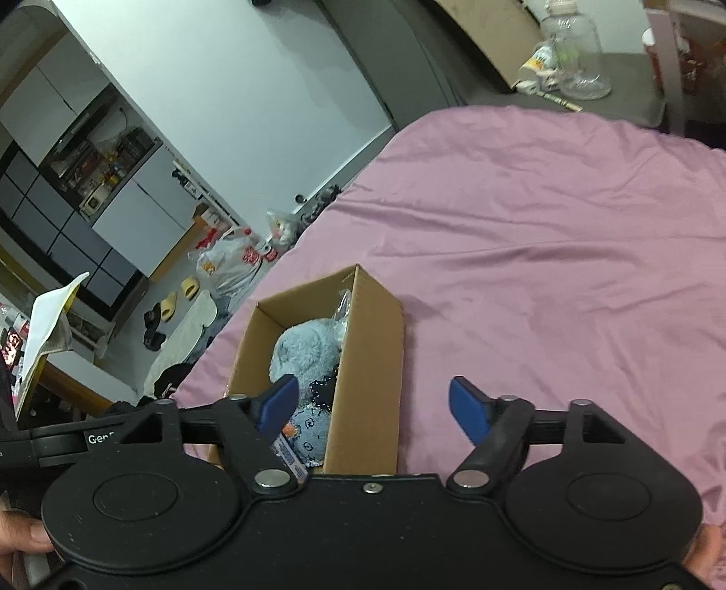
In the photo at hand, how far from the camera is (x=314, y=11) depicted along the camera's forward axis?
1105 millimetres

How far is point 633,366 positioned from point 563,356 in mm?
64

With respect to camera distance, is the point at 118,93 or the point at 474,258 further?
the point at 118,93

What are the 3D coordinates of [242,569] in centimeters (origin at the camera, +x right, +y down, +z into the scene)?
(-1.9, 3.8, 3.4)

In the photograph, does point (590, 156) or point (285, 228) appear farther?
point (285, 228)

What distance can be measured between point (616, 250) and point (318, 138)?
143.9 centimetres

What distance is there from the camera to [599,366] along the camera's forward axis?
0.224m

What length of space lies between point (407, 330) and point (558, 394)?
6.69 inches

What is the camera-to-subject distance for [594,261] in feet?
0.907

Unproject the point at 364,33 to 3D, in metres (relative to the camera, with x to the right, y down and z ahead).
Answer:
(-0.039, -1.164, 1.145)

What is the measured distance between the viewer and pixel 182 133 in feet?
3.476

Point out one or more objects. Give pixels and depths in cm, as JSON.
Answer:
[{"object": "box", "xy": [372, 363], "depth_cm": 27.2}]

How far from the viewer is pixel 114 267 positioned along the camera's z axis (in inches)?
91.44

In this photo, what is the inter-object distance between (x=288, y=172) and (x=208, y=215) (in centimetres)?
63.1

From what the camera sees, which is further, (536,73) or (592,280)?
(536,73)

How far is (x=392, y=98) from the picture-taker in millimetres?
1437

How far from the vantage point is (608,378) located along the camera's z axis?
214 mm

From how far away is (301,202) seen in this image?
4.908ft
